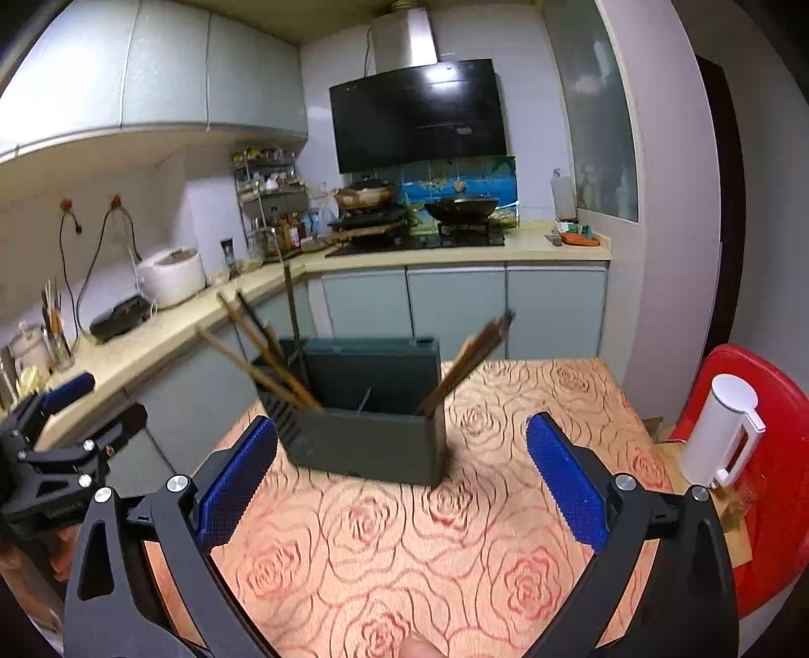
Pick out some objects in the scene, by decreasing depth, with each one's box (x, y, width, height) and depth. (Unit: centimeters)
metal spice rack: [232, 149, 76, 110]; 133.2 cm
cooking pot: [335, 177, 62, 35]; 122.5 cm
black television: [330, 59, 177, 114]; 118.2 cm
cooking pot: [424, 196, 75, 29]; 113.5 cm
white rice cooker: [136, 247, 70, 62]; 89.1 cm
dark green utensil holder: [257, 339, 189, 147]; 33.5 cm
wooden chopsticks: [217, 293, 105, 115]; 29.7 cm
wooden chopsticks: [414, 310, 101, 106]; 22.2 cm

